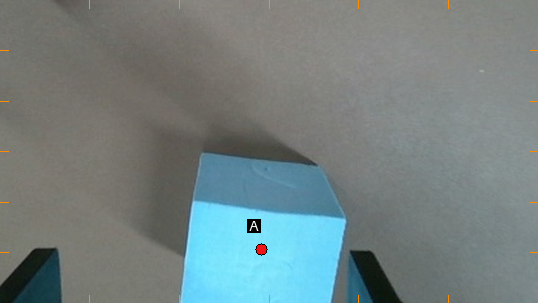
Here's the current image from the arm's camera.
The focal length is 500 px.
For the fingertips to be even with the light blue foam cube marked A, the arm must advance 3.0cm.
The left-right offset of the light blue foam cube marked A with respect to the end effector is 2.1cm to the right.
